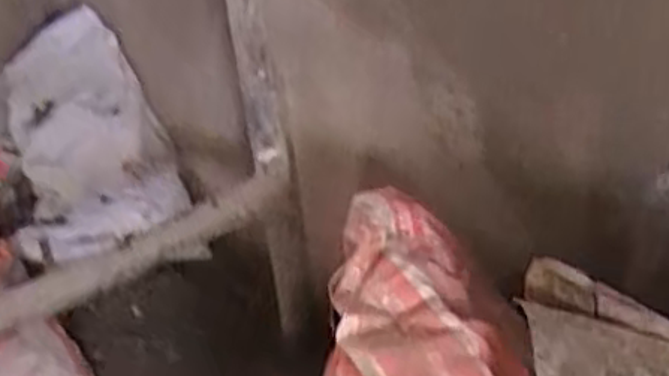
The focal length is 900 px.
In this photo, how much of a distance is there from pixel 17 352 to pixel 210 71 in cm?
50.0

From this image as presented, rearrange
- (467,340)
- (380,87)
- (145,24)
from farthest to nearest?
1. (145,24)
2. (380,87)
3. (467,340)

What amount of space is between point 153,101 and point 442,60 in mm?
741

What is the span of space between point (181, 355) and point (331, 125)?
1.560ft

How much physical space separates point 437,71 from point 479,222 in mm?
218

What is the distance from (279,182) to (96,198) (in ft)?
1.381

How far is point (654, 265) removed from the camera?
0.963 metres

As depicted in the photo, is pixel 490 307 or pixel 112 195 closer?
pixel 490 307

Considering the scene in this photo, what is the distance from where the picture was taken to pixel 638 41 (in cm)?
94.7

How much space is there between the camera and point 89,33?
160.9 centimetres

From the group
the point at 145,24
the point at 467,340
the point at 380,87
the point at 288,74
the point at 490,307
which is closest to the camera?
the point at 467,340

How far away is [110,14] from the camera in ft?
5.278

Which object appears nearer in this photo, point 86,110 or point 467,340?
point 467,340

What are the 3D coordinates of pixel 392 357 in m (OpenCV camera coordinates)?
(0.056, 0.161, 0.861)

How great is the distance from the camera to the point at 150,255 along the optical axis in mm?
1241

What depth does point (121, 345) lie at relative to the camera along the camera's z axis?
1.555 metres

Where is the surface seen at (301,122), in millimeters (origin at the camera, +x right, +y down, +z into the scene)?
(-50, -100, 1370)

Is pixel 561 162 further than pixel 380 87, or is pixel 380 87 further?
pixel 380 87

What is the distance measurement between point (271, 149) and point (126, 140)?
39.8cm

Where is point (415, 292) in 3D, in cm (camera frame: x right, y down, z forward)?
(8.3, 10.7, 92.0)

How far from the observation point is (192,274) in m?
1.654

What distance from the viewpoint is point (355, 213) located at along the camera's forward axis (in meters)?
1.013

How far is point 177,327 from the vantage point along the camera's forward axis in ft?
5.088
